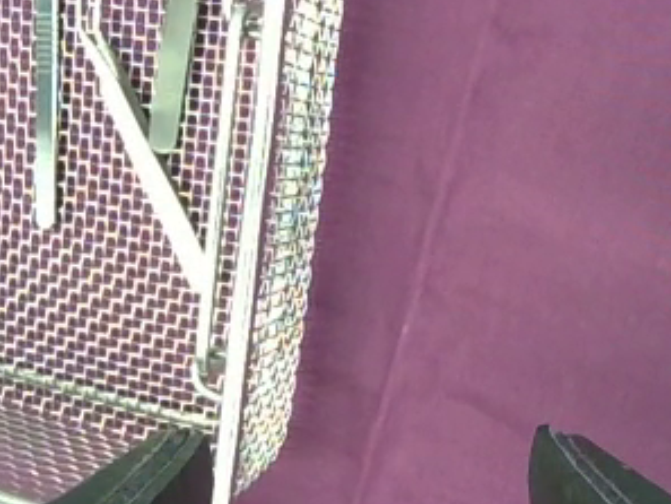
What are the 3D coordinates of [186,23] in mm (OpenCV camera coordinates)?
(-53, -81, 326)

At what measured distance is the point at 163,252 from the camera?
1.119 ft

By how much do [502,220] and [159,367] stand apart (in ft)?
0.478

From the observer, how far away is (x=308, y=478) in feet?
1.099

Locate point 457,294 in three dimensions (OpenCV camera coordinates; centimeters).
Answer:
(4.2, 1.5, 30.6)

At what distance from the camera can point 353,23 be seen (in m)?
0.309

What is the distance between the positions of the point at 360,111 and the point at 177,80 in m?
0.070

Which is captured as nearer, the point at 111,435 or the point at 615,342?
the point at 615,342

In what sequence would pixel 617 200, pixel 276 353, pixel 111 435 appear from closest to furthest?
pixel 617 200, pixel 276 353, pixel 111 435

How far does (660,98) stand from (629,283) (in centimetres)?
5.9

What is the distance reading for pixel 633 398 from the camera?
289 millimetres

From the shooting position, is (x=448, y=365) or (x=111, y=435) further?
(x=111, y=435)

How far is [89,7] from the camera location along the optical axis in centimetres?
34.0

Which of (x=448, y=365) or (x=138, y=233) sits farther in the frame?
(x=138, y=233)

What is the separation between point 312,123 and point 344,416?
0.350ft

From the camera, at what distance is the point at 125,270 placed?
0.349 metres

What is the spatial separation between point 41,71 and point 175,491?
266 mm

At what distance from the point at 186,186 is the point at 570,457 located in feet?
0.773

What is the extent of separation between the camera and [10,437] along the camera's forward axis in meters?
0.346

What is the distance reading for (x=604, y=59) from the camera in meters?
0.281

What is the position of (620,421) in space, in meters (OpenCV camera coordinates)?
(0.095, 0.057, 0.291)

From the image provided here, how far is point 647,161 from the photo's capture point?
280 millimetres

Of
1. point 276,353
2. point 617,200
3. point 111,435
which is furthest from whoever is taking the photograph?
point 111,435
